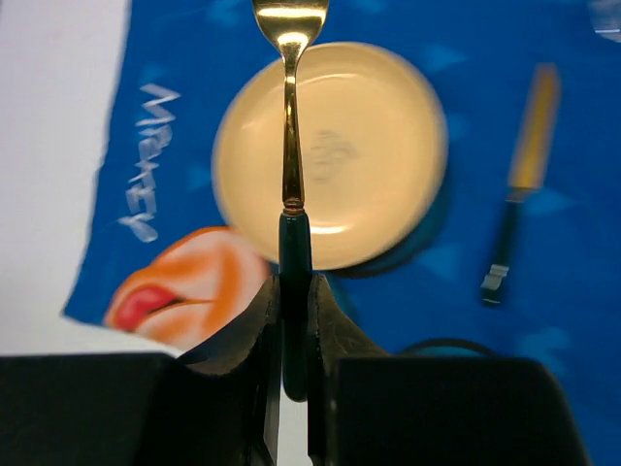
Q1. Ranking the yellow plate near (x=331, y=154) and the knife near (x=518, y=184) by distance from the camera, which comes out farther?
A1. the yellow plate

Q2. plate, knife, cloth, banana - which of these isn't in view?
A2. banana

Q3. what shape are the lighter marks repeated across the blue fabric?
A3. triangles

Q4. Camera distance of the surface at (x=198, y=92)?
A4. 41 centimetres

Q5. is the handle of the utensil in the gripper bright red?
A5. no, it's dark green

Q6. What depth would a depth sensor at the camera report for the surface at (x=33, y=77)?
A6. 51 centimetres

